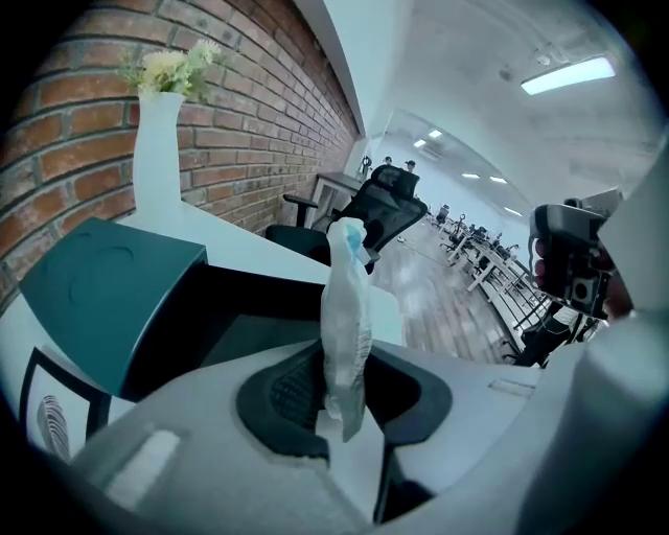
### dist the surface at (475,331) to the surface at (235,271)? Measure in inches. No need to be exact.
Just about 98 inches.

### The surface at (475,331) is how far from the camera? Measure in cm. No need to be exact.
It's roughly 154 centimeters from the lens.

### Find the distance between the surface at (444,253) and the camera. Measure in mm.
That's 3607 millimeters.

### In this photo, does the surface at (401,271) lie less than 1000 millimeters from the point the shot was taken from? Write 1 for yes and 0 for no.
0

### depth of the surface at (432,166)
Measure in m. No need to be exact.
Maybe 3.38 meters.

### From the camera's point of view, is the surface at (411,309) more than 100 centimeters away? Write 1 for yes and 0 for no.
1

